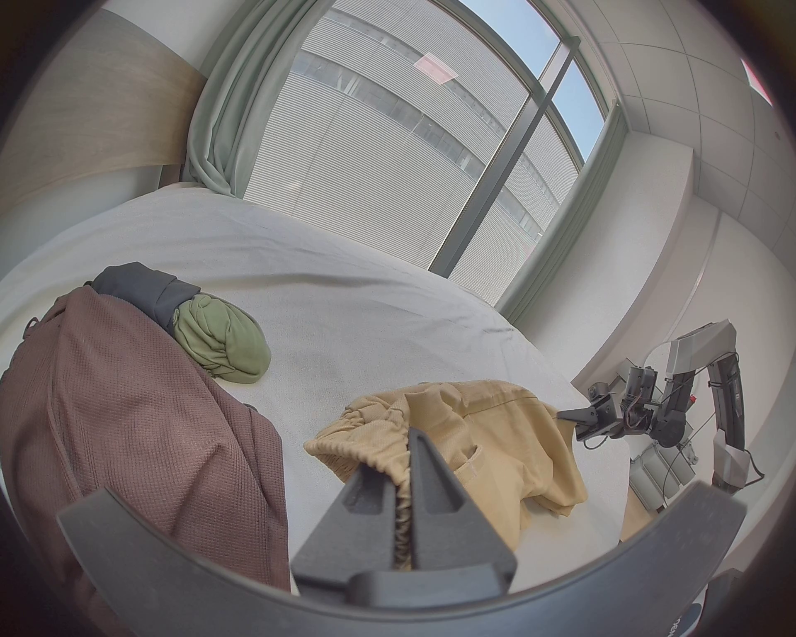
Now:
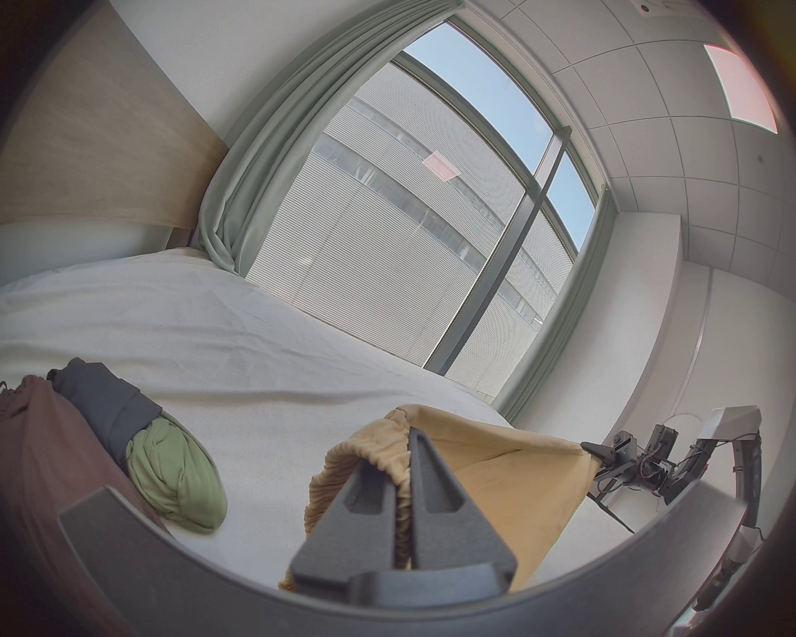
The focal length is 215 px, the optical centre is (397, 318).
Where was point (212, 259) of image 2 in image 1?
[207, 186]
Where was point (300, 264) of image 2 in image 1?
[295, 178]
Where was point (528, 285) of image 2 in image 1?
[529, 193]
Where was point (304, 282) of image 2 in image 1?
[301, 196]
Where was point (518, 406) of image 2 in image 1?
[518, 312]
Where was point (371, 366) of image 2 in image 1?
[378, 265]
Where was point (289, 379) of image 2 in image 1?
[306, 269]
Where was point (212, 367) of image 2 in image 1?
[235, 262]
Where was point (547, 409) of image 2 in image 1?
[546, 318]
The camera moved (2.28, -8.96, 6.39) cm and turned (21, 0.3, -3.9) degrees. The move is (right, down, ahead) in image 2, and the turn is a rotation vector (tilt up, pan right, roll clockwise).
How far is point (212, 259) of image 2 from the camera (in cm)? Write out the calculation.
Match in image 1: (207, 186)
Lens distortion: too large to triangulate
Estimated depth ≈ 72.2 cm
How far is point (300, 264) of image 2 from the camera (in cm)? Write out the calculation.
Match in image 1: (295, 178)
Lens distortion: too large to triangulate
Estimated depth ≈ 104.3 cm
